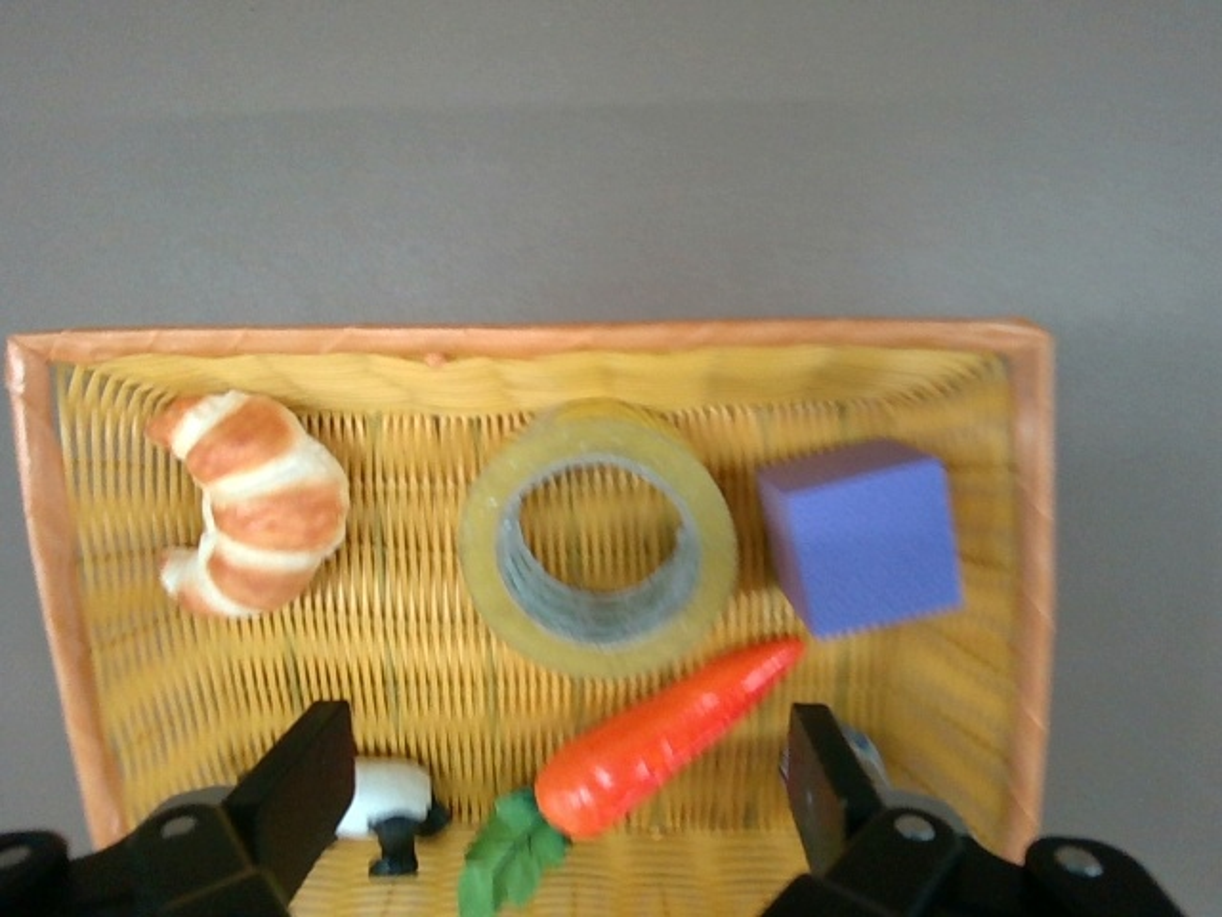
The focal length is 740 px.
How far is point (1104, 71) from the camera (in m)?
0.312
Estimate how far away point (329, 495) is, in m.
0.312
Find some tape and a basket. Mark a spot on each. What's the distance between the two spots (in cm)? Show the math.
Tape: pixel (634, 629), depth ≈ 31.4 cm
Basket: pixel (176, 698), depth ≈ 34.0 cm
Gap in the image plane ≈ 21.5 cm
Depth gap = 34.0 - 31.4 = 2.6 cm
Total distance = √(gap in the image plane² + depth gap²) = √(21.5² + 2.6²) = 21.7 cm
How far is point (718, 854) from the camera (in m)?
0.357
